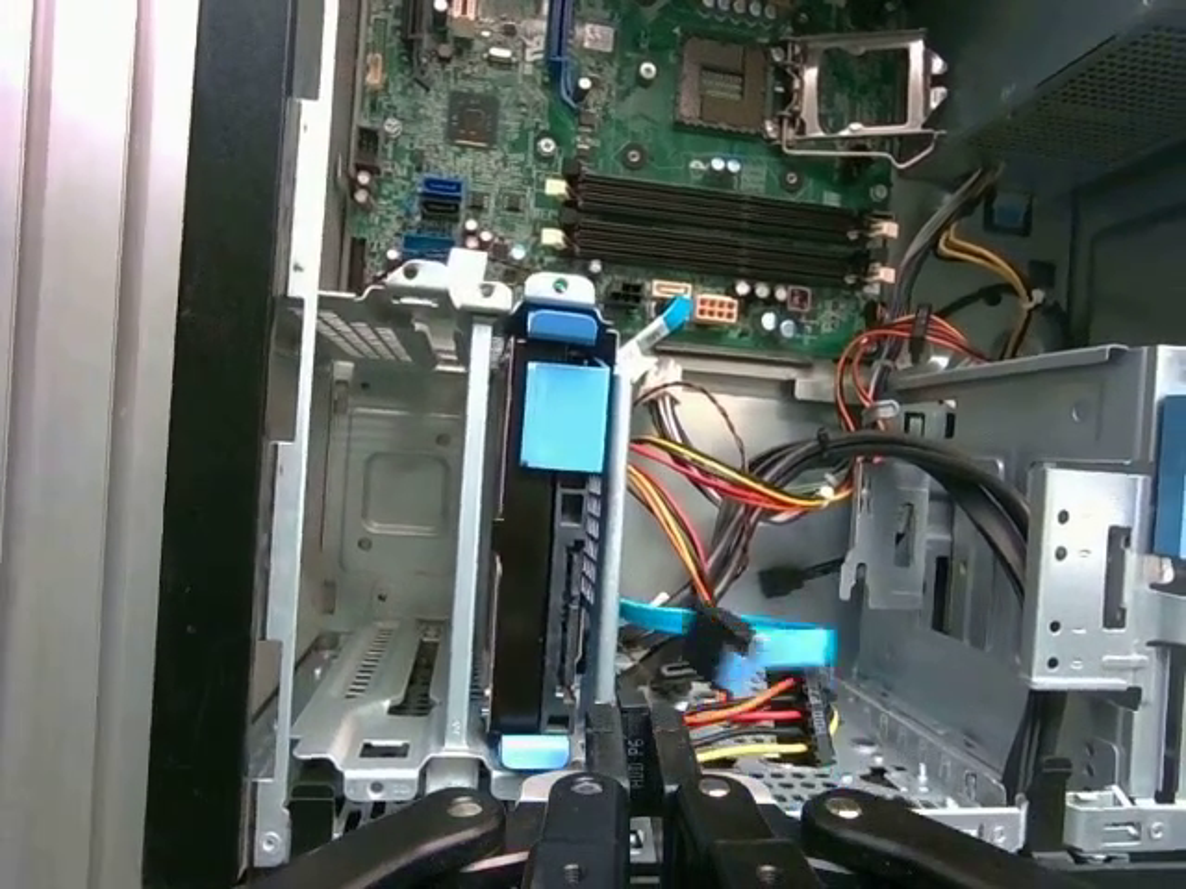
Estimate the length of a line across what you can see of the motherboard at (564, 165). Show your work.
True size ≈ 24.2 cm
Edge pixels: (350, 155), (891, 182)
Apparent size = √((891 - 350)² + (182 - 155)²) = 542 px
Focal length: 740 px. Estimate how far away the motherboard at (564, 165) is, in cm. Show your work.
Distance from the camera = focal length × true size / apparent size = 740 × 24.2 / 542 = 33.0 cm
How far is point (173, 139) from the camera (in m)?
0.31
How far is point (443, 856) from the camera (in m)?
0.09
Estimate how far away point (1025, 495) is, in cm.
24.7
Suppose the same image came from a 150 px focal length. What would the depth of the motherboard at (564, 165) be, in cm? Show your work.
Distance from the camera = focal length × true size / apparent size = 150 × 24.2 / 542 = 6.7 cm
